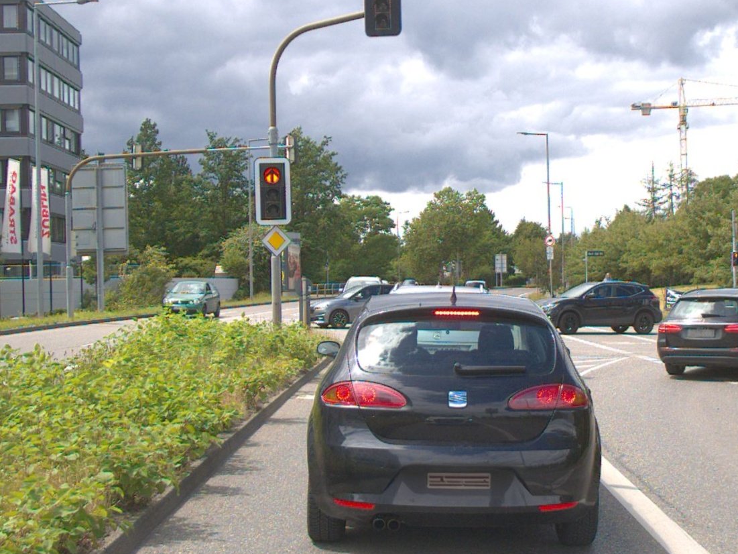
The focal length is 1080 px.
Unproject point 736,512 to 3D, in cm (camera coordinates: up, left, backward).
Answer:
(-152, -248, -718)

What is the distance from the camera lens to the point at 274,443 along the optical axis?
33.9 feet

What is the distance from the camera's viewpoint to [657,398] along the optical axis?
14.7 meters

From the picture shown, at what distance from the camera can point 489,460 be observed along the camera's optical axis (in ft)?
18.9

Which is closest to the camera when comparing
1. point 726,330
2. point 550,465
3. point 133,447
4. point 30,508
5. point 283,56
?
point 30,508

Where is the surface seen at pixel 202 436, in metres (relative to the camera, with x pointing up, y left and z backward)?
(-1.12, 1.22, -8.04)

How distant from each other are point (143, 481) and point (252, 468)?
7.94ft

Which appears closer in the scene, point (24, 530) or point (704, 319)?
point (24, 530)

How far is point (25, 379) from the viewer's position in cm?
1008

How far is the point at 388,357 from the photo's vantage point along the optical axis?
262 inches

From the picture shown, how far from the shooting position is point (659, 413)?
12.9 metres

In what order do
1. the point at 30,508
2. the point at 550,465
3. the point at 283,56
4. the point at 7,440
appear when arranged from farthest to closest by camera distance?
1. the point at 283,56
2. the point at 7,440
3. the point at 550,465
4. the point at 30,508

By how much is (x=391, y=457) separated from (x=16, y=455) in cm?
221

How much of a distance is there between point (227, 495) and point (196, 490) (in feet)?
0.77

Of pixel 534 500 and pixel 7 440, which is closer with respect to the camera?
pixel 534 500

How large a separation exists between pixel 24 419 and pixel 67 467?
104cm

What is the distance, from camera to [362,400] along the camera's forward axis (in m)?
5.98

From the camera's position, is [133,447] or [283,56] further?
[283,56]

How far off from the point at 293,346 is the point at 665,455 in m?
8.55

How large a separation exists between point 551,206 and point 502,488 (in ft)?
205

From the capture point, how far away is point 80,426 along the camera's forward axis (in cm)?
751

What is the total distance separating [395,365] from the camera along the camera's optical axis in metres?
6.19

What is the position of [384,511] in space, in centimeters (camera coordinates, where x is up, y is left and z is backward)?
(-121, -9, -585)
